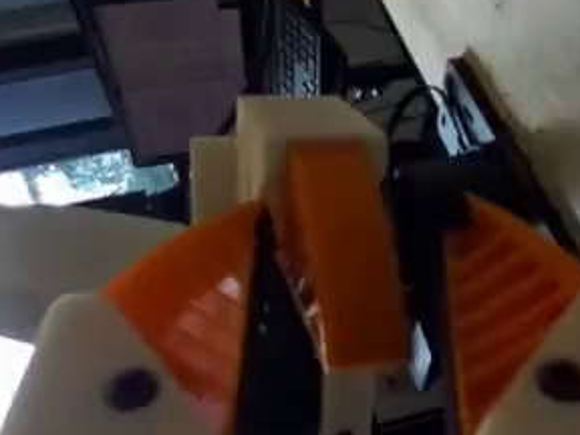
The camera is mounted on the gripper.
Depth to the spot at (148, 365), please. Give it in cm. 14.1 centimeters or so.
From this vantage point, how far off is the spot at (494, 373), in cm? It's about 13.9 centimeters away.
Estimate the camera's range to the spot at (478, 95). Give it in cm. I'd say 45.8 centimeters.
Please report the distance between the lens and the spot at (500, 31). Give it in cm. Around 41.8 centimeters.
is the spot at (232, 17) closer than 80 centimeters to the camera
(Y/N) N
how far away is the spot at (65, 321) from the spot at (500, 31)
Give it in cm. That's roughly 34.1 centimeters.
